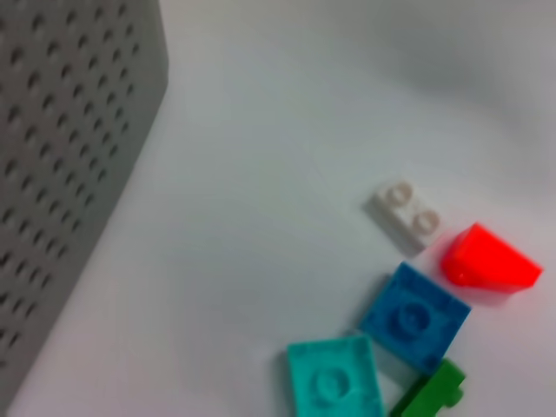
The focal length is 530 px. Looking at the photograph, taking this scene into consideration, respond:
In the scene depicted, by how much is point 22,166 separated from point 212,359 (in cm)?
10.5

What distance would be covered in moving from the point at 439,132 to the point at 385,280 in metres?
0.074

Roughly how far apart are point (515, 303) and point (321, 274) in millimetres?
80

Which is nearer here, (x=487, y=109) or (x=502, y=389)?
(x=502, y=389)

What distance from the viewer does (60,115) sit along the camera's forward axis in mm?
145

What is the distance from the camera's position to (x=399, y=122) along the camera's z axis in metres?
0.241

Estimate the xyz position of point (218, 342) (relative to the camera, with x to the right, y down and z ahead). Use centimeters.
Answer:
(-2.1, 5.1, 20.7)

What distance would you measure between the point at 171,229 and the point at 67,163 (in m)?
0.068

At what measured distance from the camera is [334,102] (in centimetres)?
24.3

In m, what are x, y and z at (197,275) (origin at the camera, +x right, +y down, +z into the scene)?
(-0.030, 0.026, 0.215)

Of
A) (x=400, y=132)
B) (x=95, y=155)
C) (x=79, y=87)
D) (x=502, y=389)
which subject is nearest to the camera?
(x=79, y=87)

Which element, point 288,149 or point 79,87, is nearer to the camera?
point 79,87

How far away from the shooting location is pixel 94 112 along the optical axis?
0.540 feet

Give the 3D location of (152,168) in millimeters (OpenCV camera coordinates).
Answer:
(-52, -19, 229)

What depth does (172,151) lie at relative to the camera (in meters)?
0.232

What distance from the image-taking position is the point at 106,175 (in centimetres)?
19.1

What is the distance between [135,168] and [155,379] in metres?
0.087

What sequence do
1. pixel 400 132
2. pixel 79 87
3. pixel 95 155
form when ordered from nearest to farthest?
pixel 79 87, pixel 95 155, pixel 400 132

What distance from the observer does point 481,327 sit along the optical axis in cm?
21.3

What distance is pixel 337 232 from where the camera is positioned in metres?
0.223

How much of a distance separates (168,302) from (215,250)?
28mm

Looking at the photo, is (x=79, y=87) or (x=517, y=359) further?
(x=517, y=359)

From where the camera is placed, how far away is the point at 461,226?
0.744ft
